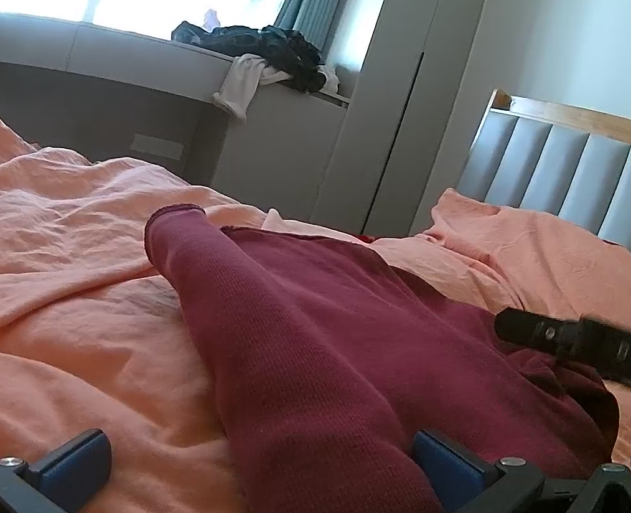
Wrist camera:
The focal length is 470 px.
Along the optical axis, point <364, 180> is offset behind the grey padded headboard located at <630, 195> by 1.0 m.
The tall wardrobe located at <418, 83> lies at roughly 2.1 m from the camera.
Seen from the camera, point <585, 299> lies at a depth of 0.6 m.
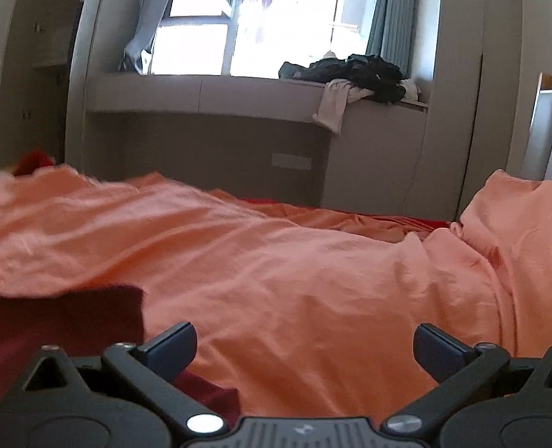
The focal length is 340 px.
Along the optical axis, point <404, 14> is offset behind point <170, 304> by 1.5 m.
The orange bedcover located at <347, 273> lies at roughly 0.3 m from the camera.
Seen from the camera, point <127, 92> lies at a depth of 1.6 m.
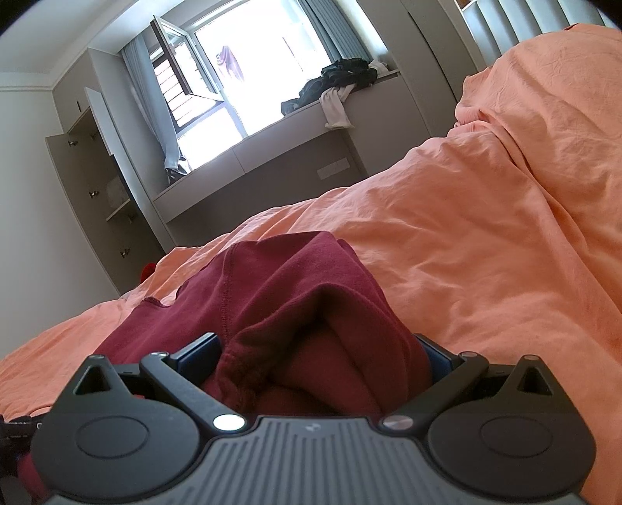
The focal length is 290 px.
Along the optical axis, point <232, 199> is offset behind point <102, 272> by 0.5 m.
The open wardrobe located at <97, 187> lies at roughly 1.8 m from the camera.
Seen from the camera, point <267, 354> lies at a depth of 0.1 m.
